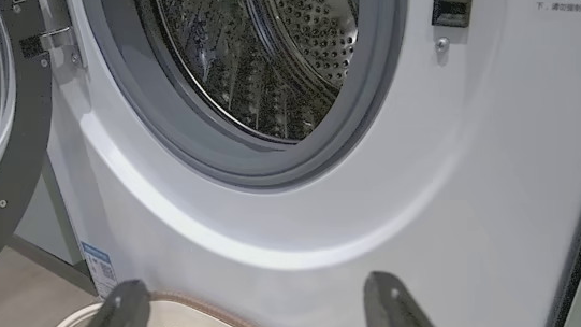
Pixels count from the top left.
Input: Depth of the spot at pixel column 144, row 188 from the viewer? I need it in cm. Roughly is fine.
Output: 59
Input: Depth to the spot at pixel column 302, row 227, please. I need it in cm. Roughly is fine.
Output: 48
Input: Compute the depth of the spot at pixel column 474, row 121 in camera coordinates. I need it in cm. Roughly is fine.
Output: 34
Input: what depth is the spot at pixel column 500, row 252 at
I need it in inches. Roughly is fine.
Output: 14
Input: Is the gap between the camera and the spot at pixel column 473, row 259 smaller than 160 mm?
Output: no
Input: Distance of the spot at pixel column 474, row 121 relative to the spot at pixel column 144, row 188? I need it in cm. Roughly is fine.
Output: 38
